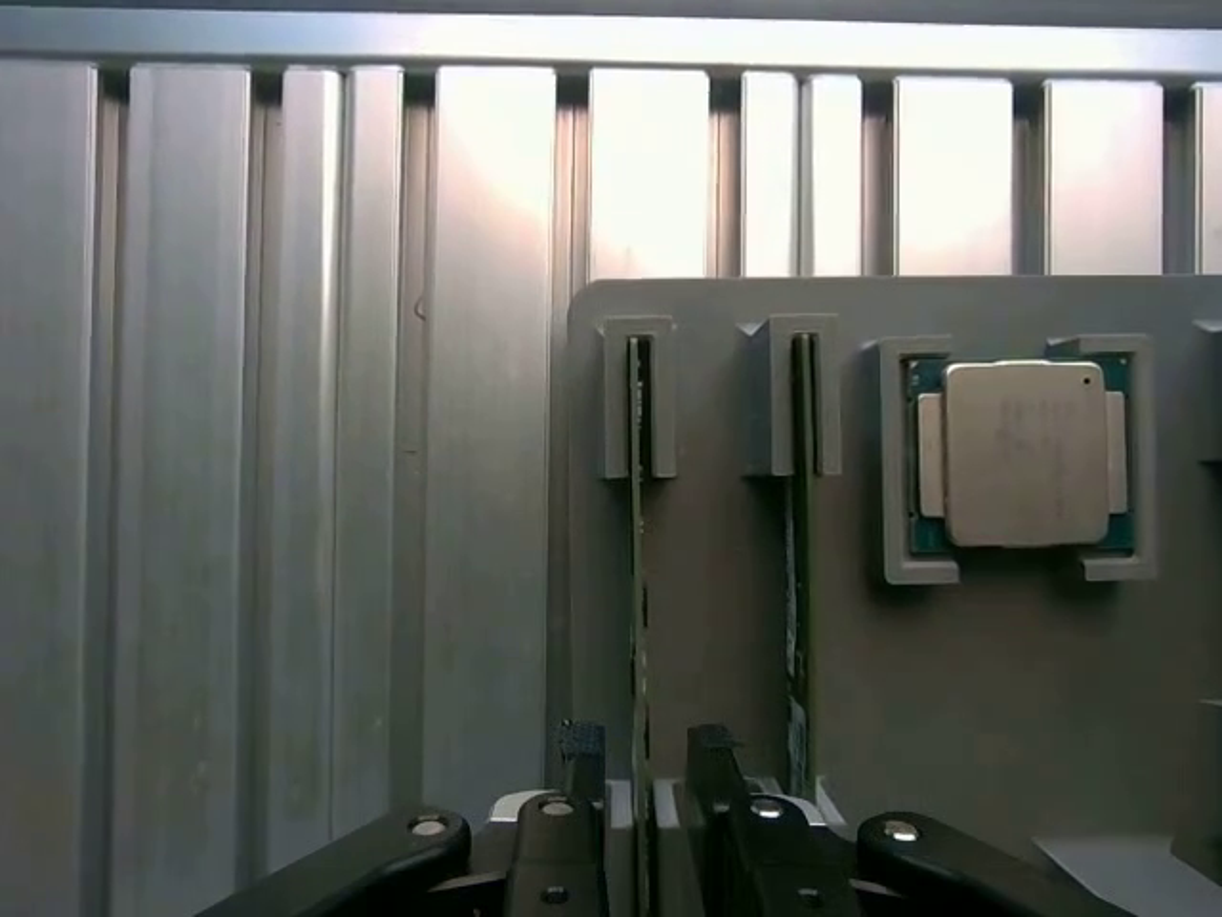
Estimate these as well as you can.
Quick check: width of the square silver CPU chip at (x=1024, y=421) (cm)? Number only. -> 3.8
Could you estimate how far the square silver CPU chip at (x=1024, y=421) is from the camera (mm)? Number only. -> 172
